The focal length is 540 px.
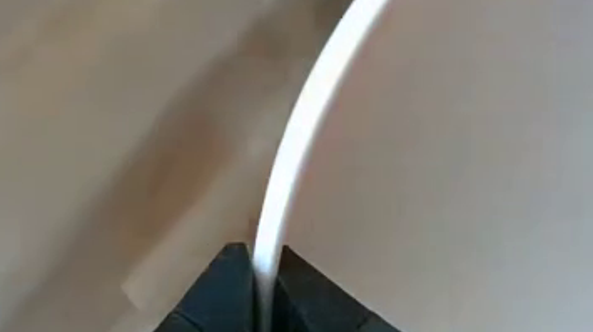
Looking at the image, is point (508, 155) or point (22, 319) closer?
point (508, 155)

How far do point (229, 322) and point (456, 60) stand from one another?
0.218 feet

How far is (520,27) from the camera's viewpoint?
0.363 ft

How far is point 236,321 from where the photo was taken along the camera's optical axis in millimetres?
71

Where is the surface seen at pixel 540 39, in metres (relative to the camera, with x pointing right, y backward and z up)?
(0.047, -0.114, 0.025)

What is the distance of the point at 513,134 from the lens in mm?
120

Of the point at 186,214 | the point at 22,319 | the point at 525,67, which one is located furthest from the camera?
the point at 186,214

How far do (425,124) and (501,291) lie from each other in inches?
1.93

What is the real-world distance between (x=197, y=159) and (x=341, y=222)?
0.592 feet

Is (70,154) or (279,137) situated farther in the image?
(279,137)

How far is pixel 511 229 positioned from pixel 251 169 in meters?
0.175

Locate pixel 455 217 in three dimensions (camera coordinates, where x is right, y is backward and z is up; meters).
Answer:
(0.033, -0.120, -0.011)

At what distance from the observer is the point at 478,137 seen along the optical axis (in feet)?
0.381

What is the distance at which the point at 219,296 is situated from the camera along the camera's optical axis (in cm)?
7.9

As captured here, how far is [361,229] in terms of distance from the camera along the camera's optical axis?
0.356ft

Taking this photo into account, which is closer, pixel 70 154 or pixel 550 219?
pixel 550 219

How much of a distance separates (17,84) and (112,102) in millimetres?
46

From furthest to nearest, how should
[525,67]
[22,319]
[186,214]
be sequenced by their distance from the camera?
[186,214] → [22,319] → [525,67]

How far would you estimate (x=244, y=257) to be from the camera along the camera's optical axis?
9.7cm

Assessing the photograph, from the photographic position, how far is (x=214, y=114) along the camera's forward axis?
0.282 m

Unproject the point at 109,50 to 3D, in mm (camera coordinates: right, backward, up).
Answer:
(-94, -261, 58)

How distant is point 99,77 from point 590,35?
8.25 inches

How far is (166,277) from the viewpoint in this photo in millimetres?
263
